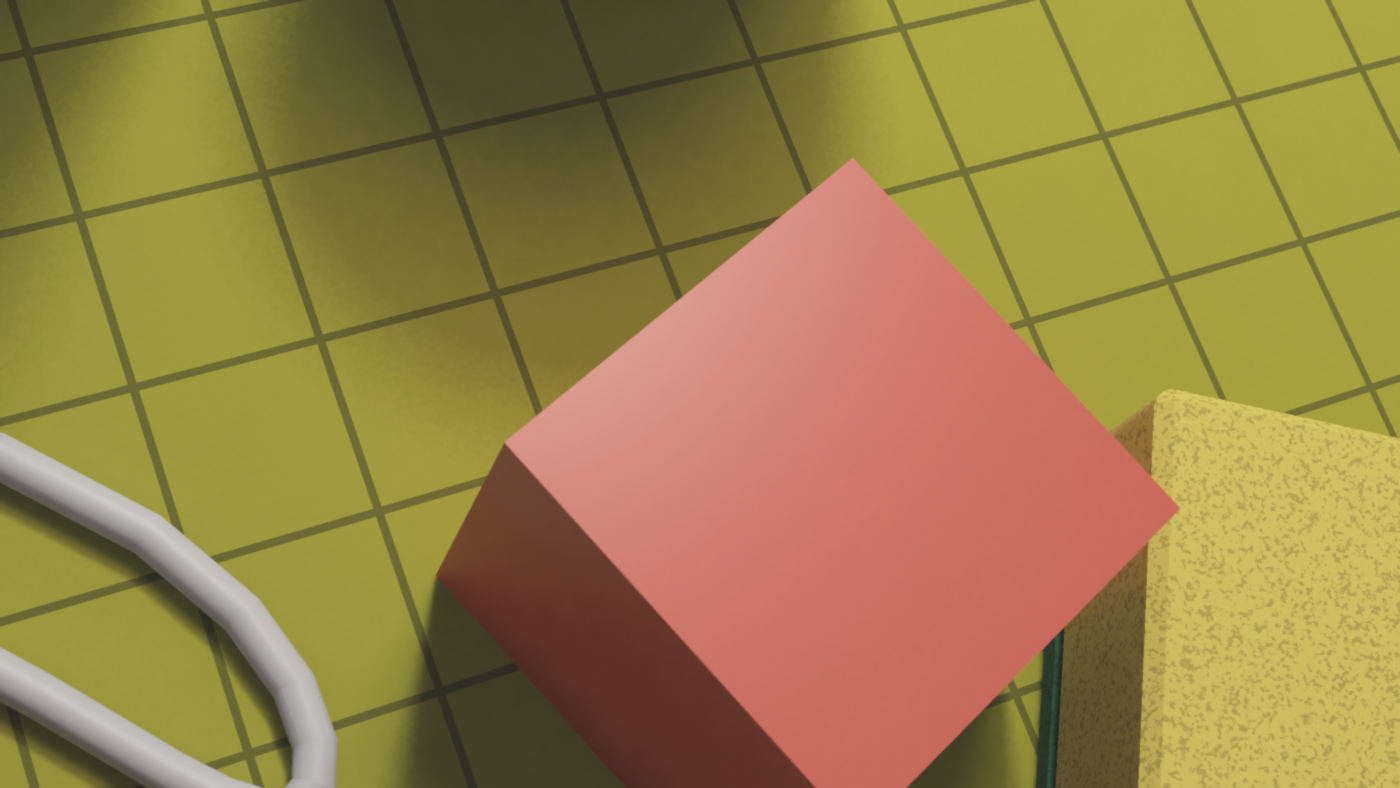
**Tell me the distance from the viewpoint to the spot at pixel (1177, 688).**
26.0 centimetres

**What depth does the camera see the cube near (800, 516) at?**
23.2 centimetres

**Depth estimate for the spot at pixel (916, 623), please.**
23.1 centimetres

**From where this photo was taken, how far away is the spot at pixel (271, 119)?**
29.4 centimetres

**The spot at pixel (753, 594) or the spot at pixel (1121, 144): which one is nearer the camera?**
the spot at pixel (753, 594)

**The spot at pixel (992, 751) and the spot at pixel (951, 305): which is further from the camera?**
the spot at pixel (992, 751)

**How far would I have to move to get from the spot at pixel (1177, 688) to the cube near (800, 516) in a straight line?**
6.1 centimetres

